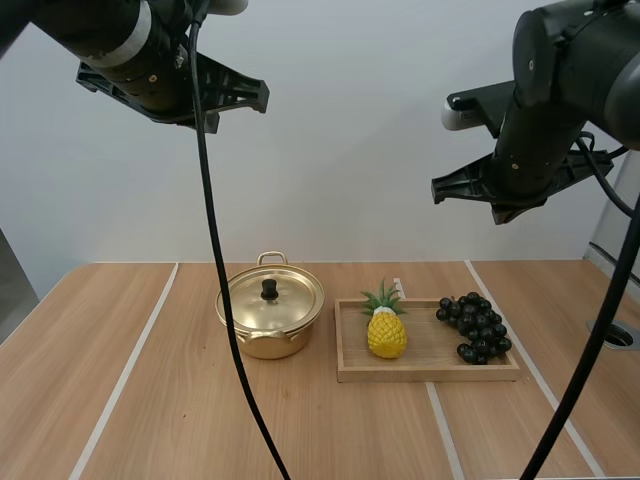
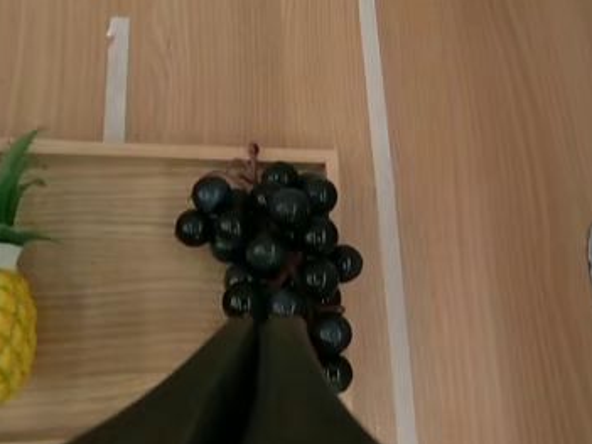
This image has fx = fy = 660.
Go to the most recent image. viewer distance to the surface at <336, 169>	387 millimetres
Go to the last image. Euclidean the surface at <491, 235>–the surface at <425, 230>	45 millimetres
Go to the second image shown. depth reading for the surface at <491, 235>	419 millimetres
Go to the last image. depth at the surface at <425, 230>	413 millimetres
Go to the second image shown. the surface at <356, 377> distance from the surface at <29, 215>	204 millimetres
